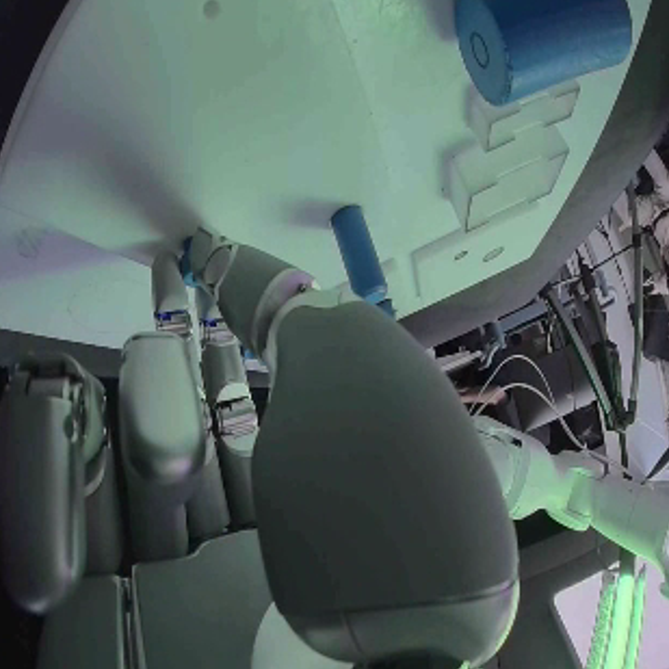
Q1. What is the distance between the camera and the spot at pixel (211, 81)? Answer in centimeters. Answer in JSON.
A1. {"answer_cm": 6.5}

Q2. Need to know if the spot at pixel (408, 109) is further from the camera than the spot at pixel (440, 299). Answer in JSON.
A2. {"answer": false}

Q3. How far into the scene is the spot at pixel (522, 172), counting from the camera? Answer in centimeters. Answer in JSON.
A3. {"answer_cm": 14.6}

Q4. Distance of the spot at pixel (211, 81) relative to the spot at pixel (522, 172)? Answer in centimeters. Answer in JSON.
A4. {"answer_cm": 16.7}

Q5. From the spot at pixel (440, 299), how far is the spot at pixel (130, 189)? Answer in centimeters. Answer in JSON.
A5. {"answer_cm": 35.1}

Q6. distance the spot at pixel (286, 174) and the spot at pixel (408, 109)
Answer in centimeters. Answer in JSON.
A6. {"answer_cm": 5.7}

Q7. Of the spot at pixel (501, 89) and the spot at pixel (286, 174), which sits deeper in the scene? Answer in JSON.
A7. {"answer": "spot at pixel (286, 174)"}

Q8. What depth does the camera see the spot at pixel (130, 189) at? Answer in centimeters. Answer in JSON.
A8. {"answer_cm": 7.9}

